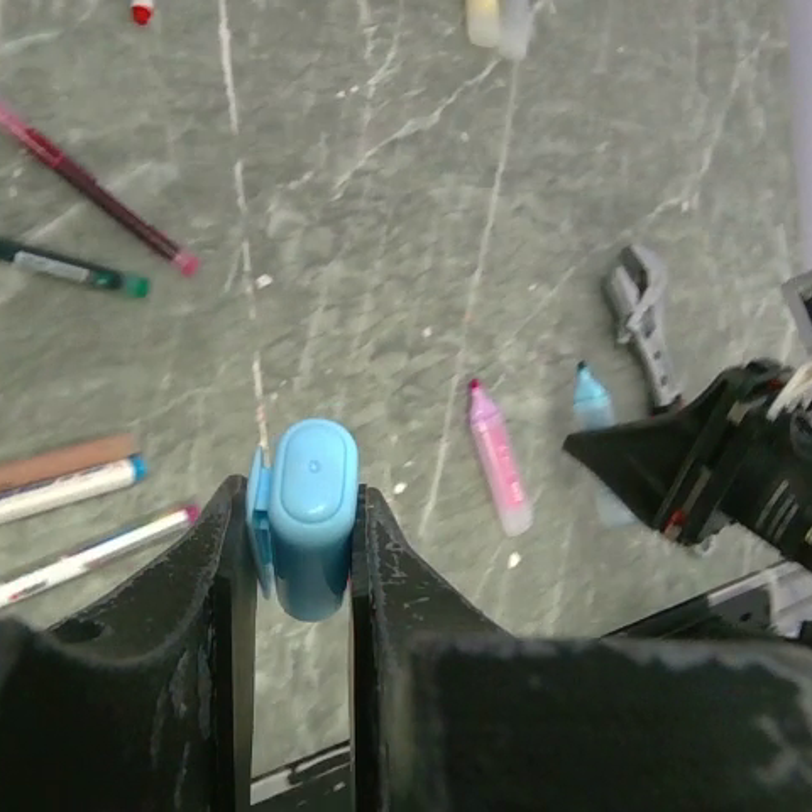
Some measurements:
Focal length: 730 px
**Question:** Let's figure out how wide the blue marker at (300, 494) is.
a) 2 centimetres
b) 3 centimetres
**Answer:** a)

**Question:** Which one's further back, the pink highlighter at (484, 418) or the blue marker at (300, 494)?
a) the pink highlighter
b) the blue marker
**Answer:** a)

